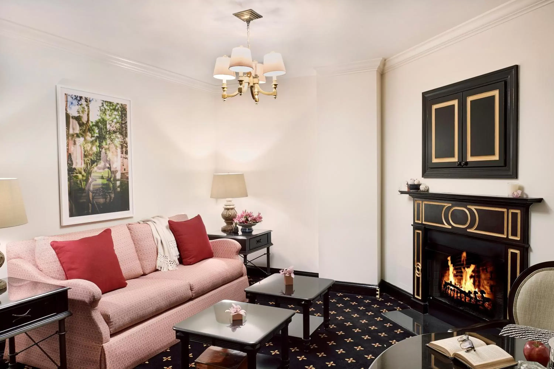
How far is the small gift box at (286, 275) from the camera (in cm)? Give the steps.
Endpoints: (290, 266), (290, 285)
Real span ≈ 17.0 cm
Apparent span = 285 - 266 = 19 px
Focal length ≈ 380 px
Depth = focal length · real span / apparent span = 380 · 17.0 / 19 = 340.0 cm
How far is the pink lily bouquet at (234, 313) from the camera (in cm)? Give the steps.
Endpoints: (230, 307), (243, 319)
Real span ≈ 11.9 cm
Apparent span = √((243 - 230)² + (319 - 307)²) = 18 px
Depth = focal length · real span / apparent span = 380 · 11.9 / 18 = 251.2 cm
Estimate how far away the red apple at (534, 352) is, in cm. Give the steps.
Endpoints: (523, 348), (549, 357)
Real span ≈ 10.8 cm
Apparent span = √((549 - 523)² + (357 - 348)²) = 28 px
Depth = focal length · real span / apparent span = 380 · 10.8 / 28 = 146.6 cm
